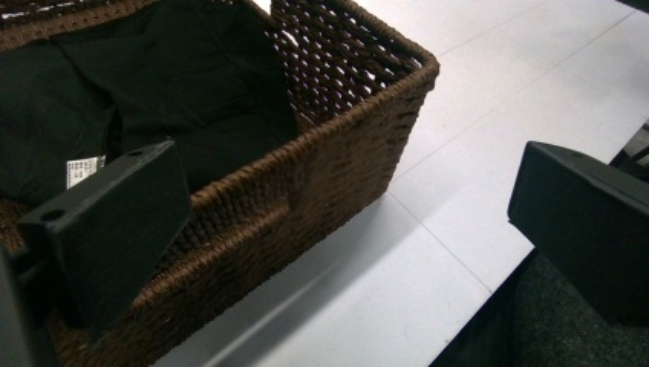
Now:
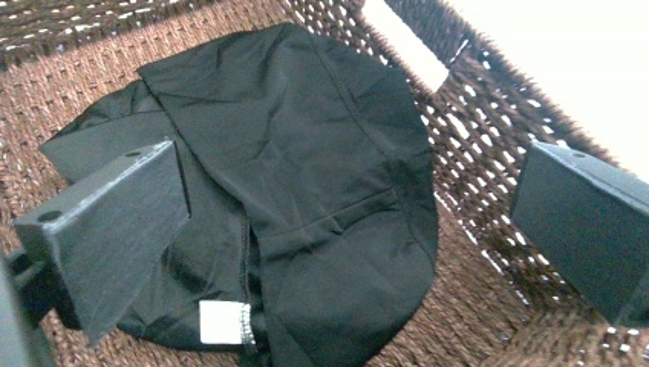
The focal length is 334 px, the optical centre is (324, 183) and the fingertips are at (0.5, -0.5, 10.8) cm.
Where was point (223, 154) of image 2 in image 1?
[102, 69]
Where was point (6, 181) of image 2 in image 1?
out of view
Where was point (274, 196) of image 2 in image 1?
[145, 98]
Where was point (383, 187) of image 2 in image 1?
[241, 93]
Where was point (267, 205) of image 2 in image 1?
[134, 99]
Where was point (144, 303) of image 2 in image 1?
[20, 170]
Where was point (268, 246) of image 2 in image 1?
[130, 123]
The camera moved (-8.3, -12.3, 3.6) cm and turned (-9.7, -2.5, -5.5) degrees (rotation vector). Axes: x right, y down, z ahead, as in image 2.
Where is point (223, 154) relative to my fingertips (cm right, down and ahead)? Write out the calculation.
Match in image 1: (102, 69)
Lens distortion: small
Corrected for the turn = (102, 69) rotated by (9.7, 2.5, 5.5) degrees = (121, -16)
Shift in y = -16 - 154 = -170 px
Pixels from centre = -16 - 183 = -199 px
Depth = (focal length * move down - pixels from centre * move ahead) / shift = (334 * (-12.3) - (-199) * 3.6) / (-170) = (-4108.2 - (-716.4)) / (-170) = -3391.8 / (-170) = 20.0 cm
Right of the camera = (x - centre x) * depth / focal length = (223 - 324) * 20.0 / 334 = -6.0 cm
Down from the camera = (y - centre y) * depth / focal length = (154 - 183) * 20.0 / 334 = -1.7 cm
From the fingertips = (right, down, depth) - fingertips = (-6.0, -1.7, 20.0) - (0.5, -0.5, 10.8) = (-6.5, -1.2, 9.2) cm
Would closing now pinch that exact spot? no
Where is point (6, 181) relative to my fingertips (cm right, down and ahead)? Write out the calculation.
Match in image 1: out of view, so can't triangulate
Depth by eye: about 22.0 cm
Right of the camera: about -21.2 cm
Down from the camera: about -0.2 cm
From the fingertips = (right, down, depth) - fingertips = (-21.2, -0.2, 22.0) - (0.5, -0.5, 10.8) = (-21.7, 0.3, 11.2) cm
Would closing now pinch that exact spot? no
